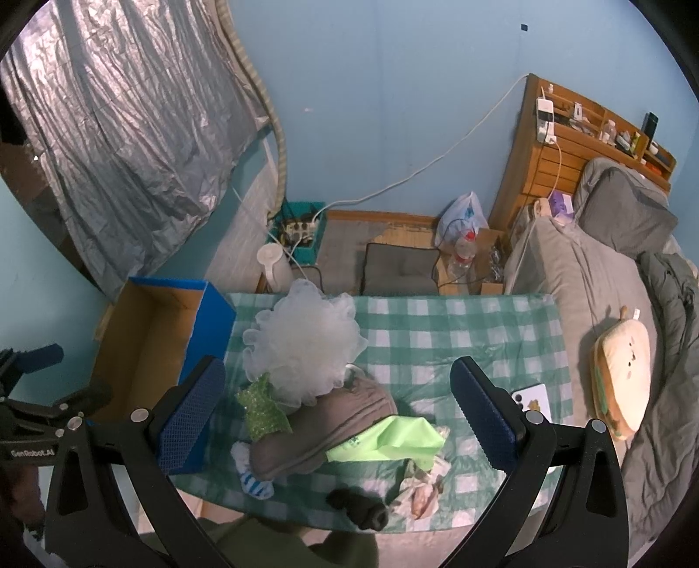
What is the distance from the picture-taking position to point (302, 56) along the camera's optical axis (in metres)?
0.790

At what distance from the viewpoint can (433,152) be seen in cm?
109.0

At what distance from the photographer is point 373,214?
1.485m

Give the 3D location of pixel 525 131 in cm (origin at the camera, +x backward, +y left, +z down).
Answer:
(-79.0, -77.9, -62.9)

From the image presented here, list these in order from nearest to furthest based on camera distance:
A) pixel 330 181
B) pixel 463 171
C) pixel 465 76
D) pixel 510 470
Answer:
pixel 510 470
pixel 465 76
pixel 463 171
pixel 330 181

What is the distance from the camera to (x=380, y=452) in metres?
0.310

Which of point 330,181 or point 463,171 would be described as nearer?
point 463,171

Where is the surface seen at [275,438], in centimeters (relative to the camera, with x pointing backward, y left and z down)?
(-30.1, 8.2, 20.3)

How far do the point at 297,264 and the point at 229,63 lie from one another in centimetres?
96.5

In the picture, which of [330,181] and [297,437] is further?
[330,181]

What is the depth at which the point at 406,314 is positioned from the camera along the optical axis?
441 mm

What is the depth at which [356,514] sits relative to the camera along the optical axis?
0.252 m

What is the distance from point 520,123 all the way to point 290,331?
4.036 ft

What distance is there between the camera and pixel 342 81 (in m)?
0.878

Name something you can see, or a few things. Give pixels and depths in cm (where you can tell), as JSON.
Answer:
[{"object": "grey bed", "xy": [568, 271], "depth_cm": 69.8}, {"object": "green glittery cloth", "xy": [262, 409], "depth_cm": 31.0}, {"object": "crumpled patterned cloth", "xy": [422, 492], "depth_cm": 26.0}, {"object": "blue-striped white sock", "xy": [250, 480], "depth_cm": 27.5}, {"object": "white mesh bath pouf", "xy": [304, 348]}, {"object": "toast-shaped plush", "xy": [623, 374]}]

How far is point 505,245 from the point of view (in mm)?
1077

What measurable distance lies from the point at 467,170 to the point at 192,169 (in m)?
1.174

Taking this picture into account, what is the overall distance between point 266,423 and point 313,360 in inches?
4.46
